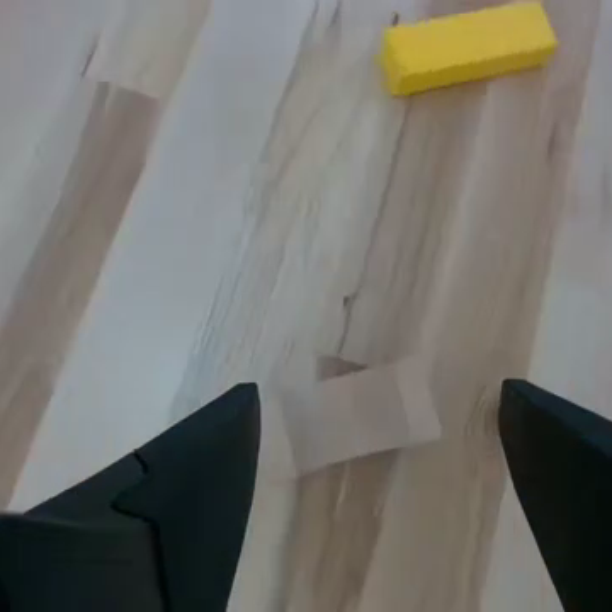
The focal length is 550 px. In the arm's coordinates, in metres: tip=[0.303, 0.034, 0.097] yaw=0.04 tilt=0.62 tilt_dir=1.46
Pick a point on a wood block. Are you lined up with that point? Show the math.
Wood block: at (366, 413)
Where the gripper would land if it went straight down: (327, 431)
Gap right in the picture: about 0.014 m
Gap up in the picture: about 0.006 m
Picture right, in the arm's axes = (cos(yaw), sin(yaw)) = (cos(0.04), sin(0.04)) = (0.999, 0.040)
Picture up, in the arm's axes = (-sin(yaw), cos(yaw)) = (-0.040, 0.999)
Move = gap right * picture right + gap up * picture up = 0.014 * (0.999, 0.040) + 0.006 * (-0.040, 0.999) = (0.014, 0.007) m
Target = tip + move = (0.303, 0.034) + (0.014, 0.007) = (0.317, 0.041) m
Distance to move = sqrt(0.014^2 + 0.007^2) = 0.016 m
Lined up (within 0.02 m)? 0.016 < 0.02, so yes
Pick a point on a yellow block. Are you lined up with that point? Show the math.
Yellow block: at (464, 48)
Where the gripper would land if it went straight down: (327, 431)
Gap right in the picture: about 0.057 m
Gap up in the picture: about 0.160 m
Picture right, in the arm's axes = (cos(yaw), sin(yaw)) = (cos(0.04), sin(0.04)) = (0.999, 0.040)
Picture up, in the arm's axes = (-sin(yaw), cos(yaw)) = (-0.040, 0.999)
Move = gap right * picture right + gap up * picture up = 0.057 * (0.999, 0.040) + 0.160 * (-0.040, 0.999) = (0.051, 0.162) m
Target = tip + move = (0.303, 0.034) + (0.051, 0.162) = (0.354, 0.196) m
Distance to move = sqrt(0.051^2 + 0.162^2) = 0.170 m
Lined up (within 0.02 m)? 0.170 >= 0.02, so no
